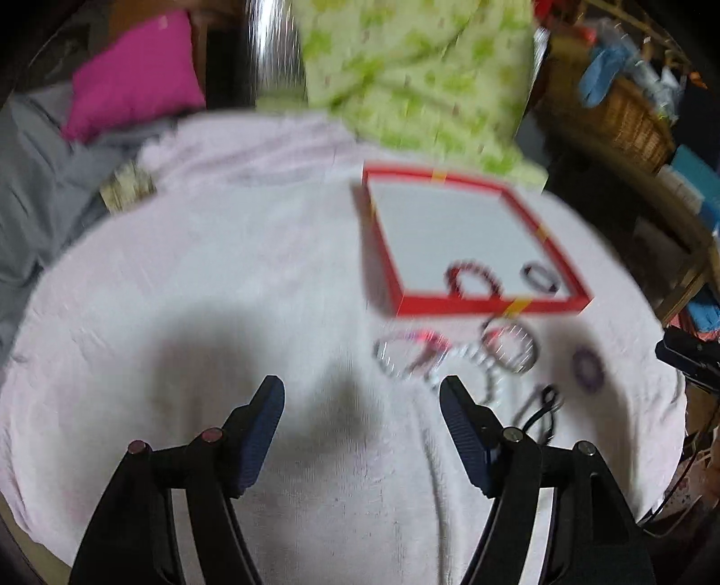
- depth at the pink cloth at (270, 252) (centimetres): 27.2
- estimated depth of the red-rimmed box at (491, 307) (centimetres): 22.9
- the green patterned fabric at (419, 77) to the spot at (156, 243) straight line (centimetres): 79.6
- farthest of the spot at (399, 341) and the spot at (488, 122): spot at (488, 122)
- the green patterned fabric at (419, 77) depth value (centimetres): 58.3
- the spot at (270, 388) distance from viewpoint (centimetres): 10.2
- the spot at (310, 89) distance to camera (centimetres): 60.3
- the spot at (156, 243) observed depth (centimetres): 26.7
